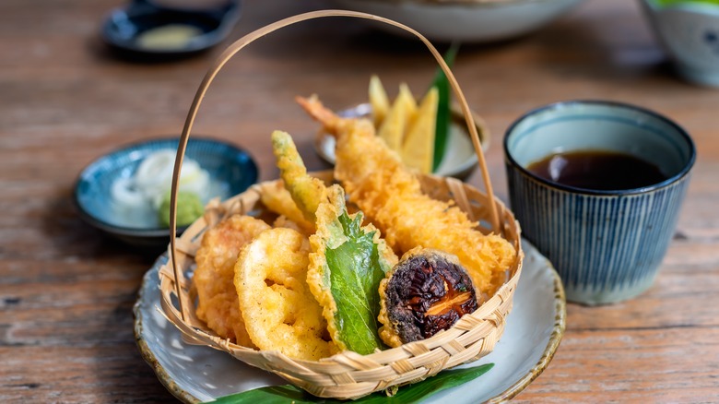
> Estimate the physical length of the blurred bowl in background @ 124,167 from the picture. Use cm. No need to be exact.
Looks like 10 cm.
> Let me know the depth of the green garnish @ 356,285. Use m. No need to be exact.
The depth is 0.43 m.
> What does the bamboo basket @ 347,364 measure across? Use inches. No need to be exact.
It measures about 6 in.
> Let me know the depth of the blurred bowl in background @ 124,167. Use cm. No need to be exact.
Estimated at 60 cm.
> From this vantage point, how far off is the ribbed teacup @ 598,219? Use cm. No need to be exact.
It's 47 cm away.
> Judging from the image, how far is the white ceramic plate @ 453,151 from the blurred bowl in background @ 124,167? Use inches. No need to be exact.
It's about 7 in.
